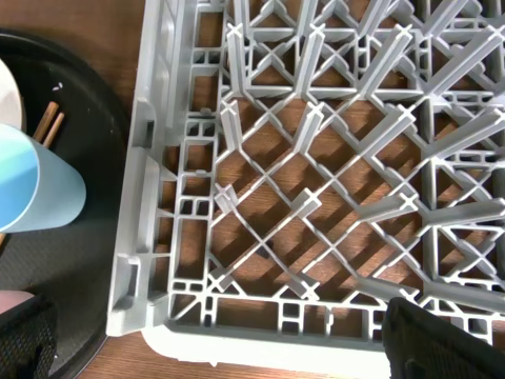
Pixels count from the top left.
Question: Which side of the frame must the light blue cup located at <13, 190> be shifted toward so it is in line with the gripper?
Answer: Right

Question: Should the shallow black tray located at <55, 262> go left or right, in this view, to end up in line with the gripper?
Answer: Right

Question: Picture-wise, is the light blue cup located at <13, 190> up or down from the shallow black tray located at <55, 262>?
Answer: Up

